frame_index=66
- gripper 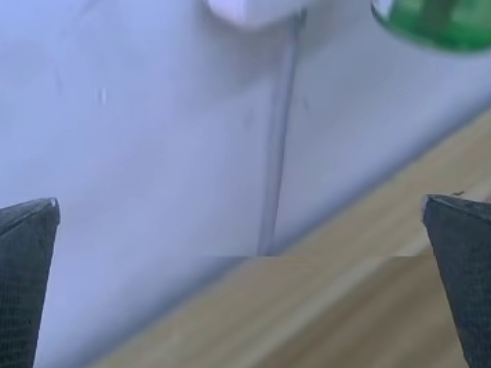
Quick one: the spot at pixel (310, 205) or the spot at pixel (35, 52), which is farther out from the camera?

spot at pixel (310, 205)

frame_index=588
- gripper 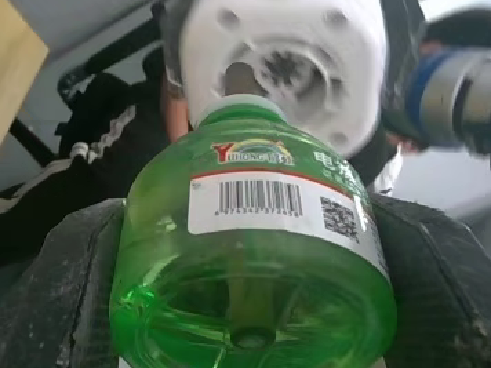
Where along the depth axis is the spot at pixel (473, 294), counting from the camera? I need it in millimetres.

67

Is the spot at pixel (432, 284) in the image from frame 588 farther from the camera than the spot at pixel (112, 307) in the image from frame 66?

Nope.

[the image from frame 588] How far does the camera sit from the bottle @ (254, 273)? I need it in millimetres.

71

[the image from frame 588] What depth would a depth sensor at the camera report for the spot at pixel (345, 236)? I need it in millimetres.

75

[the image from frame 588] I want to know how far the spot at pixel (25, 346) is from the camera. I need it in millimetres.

59

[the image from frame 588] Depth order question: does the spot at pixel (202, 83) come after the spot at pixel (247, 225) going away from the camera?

Yep.

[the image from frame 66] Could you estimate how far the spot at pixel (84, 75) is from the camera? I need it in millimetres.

205

